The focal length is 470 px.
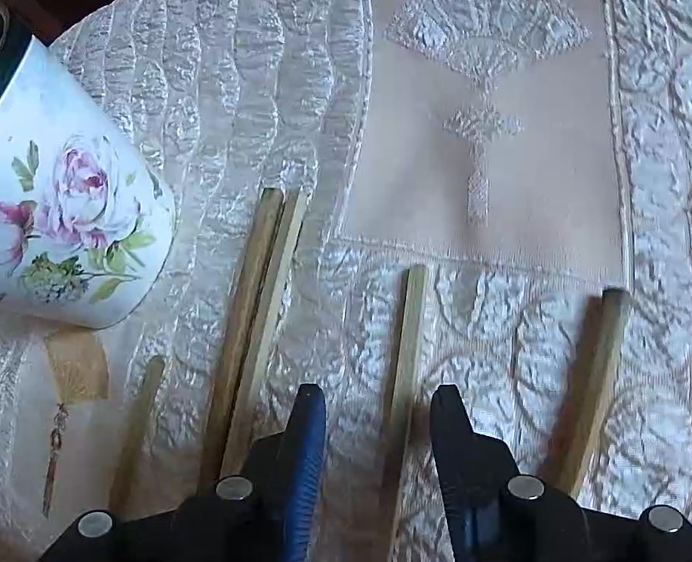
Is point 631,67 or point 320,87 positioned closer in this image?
point 631,67

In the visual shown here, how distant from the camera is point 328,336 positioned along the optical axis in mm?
148

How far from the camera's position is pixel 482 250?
136 millimetres

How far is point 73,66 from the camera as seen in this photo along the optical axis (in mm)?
260

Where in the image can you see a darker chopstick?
[592, 397]

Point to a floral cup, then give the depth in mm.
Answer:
(64, 216), 148 mm

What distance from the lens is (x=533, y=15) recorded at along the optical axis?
13.8 cm

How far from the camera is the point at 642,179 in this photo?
11.8 cm

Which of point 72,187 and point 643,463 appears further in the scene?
point 72,187

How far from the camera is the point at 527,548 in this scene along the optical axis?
66 millimetres

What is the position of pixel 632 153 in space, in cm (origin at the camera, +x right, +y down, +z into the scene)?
(8.9, -4.0, 12.1)

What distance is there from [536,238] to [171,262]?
5.88 inches

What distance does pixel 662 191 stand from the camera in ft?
0.377

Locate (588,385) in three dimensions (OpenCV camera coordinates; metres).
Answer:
(0.064, 0.028, 0.110)

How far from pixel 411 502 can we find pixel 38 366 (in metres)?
0.209

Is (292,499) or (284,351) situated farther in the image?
(284,351)

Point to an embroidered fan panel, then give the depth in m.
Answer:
(484,50), 0.149 m

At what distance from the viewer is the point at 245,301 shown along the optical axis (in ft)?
0.542

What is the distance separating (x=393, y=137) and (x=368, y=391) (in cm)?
8.8

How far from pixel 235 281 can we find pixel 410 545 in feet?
0.367
